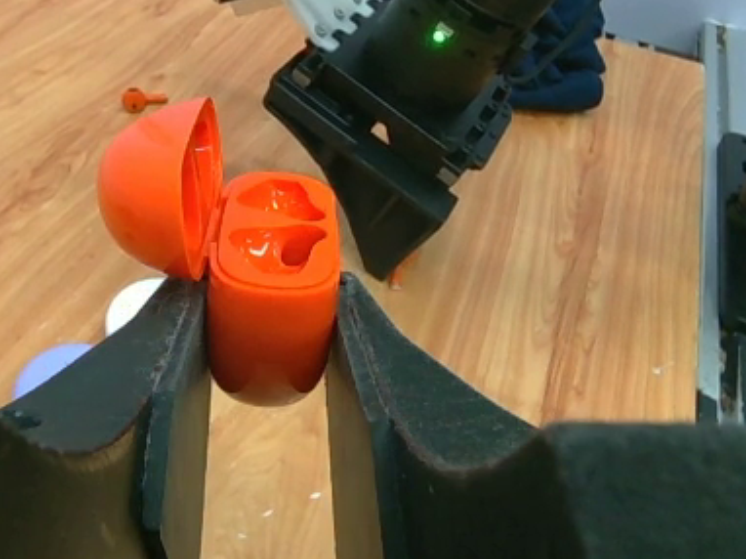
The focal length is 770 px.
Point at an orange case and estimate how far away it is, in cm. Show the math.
Pixel: (264, 233)
Opposite edges: (151, 114), (325, 358)
Size in pixels = √((325 - 151)² + (358 - 114)²) = 300 px
True size ≈ 4.7 cm
Depth = focal length · true size / size in pixels = 770 · 4.7 / 300 = 12.1 cm
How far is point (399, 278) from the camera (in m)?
0.410
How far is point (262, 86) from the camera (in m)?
0.550
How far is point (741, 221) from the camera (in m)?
0.455
